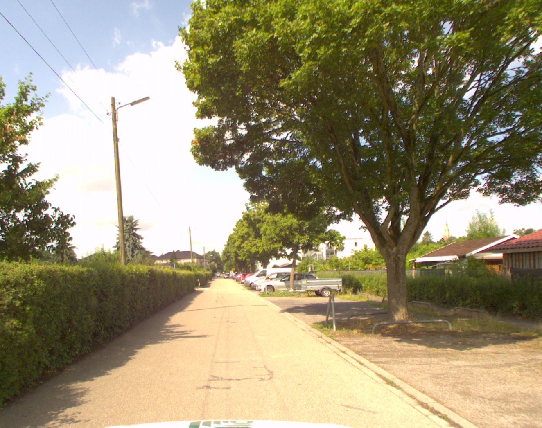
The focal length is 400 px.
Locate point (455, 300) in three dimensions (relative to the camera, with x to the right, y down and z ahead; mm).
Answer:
(7065, 3435, 16449)

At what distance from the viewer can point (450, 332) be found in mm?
9496

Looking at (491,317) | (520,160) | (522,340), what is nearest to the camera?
(522,340)

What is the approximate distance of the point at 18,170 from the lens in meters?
8.33

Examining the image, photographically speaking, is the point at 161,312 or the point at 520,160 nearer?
the point at 520,160

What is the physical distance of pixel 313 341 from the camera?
8.45m

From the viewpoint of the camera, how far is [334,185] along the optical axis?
34.8 ft

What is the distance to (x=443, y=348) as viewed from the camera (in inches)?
303

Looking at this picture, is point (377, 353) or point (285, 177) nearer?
point (377, 353)

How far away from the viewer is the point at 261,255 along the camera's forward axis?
3950cm

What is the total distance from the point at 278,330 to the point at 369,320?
3.03 meters

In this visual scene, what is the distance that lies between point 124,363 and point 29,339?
180 cm

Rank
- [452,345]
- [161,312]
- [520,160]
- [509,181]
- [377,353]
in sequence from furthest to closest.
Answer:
[161,312] > [509,181] > [520,160] > [452,345] > [377,353]

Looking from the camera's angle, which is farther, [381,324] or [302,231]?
[302,231]

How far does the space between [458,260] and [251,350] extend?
543 inches

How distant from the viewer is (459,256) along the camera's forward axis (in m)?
20.8

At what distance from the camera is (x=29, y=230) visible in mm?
7194

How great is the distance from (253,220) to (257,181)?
1006 inches

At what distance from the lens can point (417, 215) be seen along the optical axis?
9992 millimetres

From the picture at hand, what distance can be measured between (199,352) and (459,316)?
8944 mm

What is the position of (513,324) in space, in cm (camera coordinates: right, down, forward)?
(613, 287, 1093)

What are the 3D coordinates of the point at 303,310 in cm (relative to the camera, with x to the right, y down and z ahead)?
(116, 365, 1508)

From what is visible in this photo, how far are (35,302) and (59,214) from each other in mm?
3053
